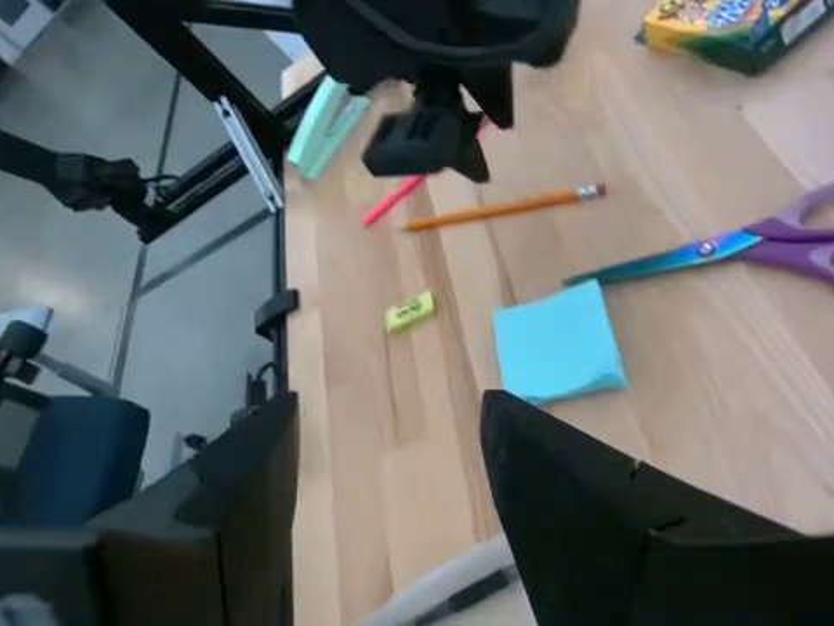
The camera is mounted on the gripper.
Measured from the camera, the yellow-green crayon box @ x=739, y=33 is three hundred eighty-seven millimetres away.
Aligning the TCP with the purple-handled scissors @ x=786, y=244 requires a shift to the right.
The gripper's vertical error to the yellow-green crayon box @ x=739, y=33, expressed in its own frame, is one hundred four millimetres up.
From the fingertips, the distance to the orange pencil @ x=588, y=192 comes to three hundred ninety-one millimetres.
The z-distance from the camera to the purple-handled scissors @ x=786, y=244 is three hundred twenty-nine millimetres.
